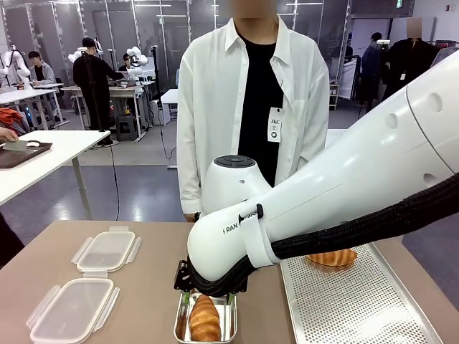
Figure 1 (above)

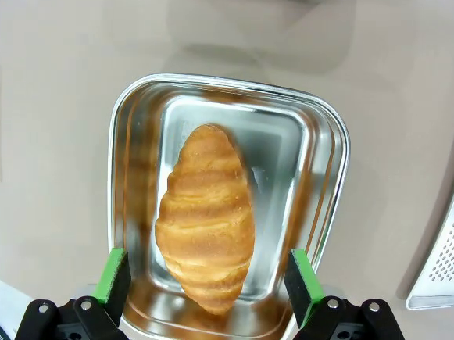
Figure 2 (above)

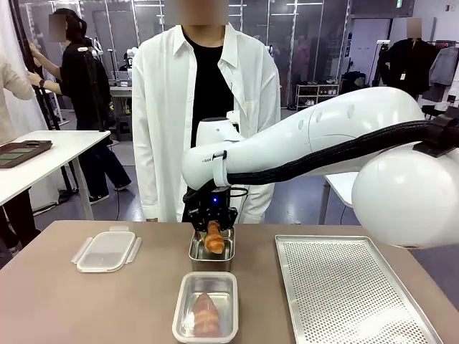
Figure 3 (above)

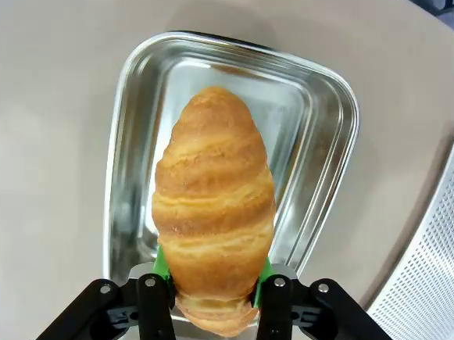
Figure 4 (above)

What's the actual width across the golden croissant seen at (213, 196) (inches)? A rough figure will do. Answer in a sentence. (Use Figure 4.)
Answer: In reality, the golden croissant seen at (213, 196) is 2 in wide.
